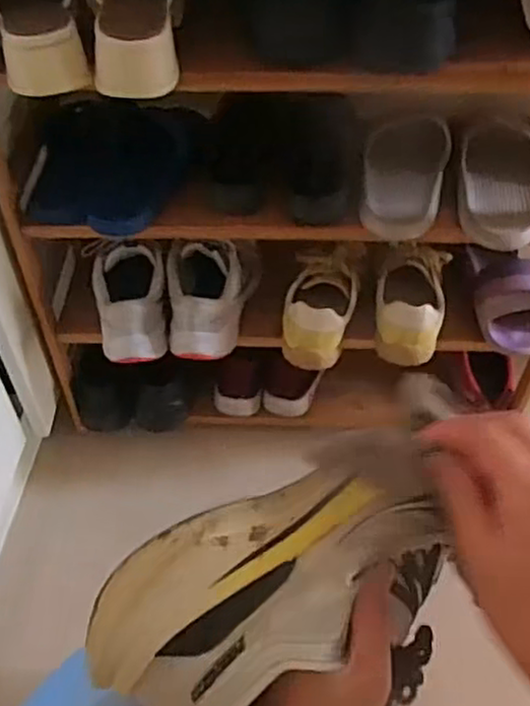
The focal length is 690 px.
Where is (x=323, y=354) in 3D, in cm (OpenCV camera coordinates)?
(7.3, 0.2, 86.7)

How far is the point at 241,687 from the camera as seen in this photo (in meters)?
0.305

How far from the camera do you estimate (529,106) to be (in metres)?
0.912

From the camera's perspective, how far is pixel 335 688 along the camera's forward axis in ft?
1.042

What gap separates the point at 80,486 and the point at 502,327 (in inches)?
25.55

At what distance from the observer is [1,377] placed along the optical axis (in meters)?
0.885

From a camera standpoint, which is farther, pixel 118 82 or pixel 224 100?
pixel 224 100

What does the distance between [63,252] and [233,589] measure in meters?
0.786

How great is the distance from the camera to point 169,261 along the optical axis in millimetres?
891

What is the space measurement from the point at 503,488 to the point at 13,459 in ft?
2.595

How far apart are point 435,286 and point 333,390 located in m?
0.251

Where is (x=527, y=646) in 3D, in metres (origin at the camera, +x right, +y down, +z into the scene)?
(0.118, 0.132, 0.309)

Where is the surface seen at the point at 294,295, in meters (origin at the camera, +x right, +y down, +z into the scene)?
(0.039, -0.074, 0.898)

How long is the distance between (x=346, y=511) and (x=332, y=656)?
0.073m

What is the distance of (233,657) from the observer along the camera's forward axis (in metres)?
0.310

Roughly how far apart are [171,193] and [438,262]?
0.357m

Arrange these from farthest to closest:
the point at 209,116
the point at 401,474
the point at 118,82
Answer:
the point at 209,116, the point at 118,82, the point at 401,474

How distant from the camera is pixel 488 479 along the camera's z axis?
12.91 inches

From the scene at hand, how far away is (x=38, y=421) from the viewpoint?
0.980m

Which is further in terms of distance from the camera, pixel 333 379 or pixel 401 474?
pixel 333 379

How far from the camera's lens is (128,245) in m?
0.898

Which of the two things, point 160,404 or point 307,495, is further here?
point 160,404

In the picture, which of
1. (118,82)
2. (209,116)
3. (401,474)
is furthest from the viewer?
(209,116)
